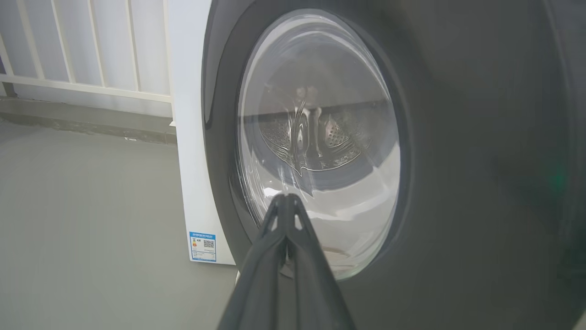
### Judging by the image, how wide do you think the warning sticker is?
Approx. 63 mm.

